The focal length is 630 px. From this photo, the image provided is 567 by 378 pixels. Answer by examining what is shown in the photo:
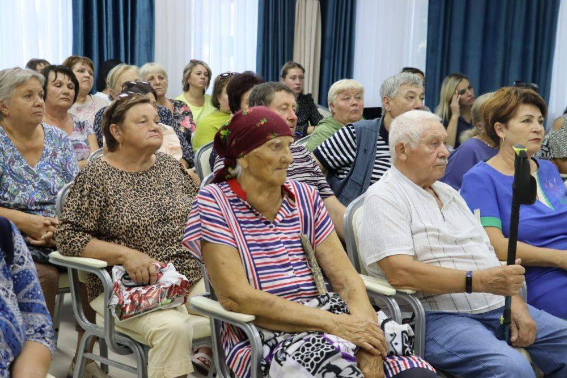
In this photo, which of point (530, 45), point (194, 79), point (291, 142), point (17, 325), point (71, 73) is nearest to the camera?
point (17, 325)

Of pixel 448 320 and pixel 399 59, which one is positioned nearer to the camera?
pixel 448 320

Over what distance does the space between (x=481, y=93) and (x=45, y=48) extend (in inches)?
201

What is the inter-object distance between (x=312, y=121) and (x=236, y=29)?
165 centimetres

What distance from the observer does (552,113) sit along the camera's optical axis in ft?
25.1

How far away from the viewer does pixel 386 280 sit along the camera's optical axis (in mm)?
2189

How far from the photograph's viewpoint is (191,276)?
2.53 metres

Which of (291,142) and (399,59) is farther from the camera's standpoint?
(399,59)

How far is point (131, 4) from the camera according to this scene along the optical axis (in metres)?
6.02

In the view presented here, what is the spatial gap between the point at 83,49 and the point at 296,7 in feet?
8.82

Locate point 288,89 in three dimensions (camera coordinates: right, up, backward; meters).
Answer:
(0.03, 0.47, -2.95)

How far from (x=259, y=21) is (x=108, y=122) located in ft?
15.4

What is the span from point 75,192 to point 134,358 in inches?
38.7

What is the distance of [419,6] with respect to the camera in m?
7.81

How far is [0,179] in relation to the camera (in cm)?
277

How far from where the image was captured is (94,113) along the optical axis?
4797mm

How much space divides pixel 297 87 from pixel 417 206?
4.04 metres

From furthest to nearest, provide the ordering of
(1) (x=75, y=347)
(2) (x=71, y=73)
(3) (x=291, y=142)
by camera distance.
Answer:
(2) (x=71, y=73) > (1) (x=75, y=347) > (3) (x=291, y=142)

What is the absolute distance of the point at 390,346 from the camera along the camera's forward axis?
1.83 meters

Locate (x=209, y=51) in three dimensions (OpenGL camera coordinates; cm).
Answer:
(-79, 148, -677)

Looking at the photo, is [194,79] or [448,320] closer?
[448,320]

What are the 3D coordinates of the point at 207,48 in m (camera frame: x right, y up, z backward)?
(-0.82, 1.50, -6.75)

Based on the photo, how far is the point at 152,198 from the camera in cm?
252
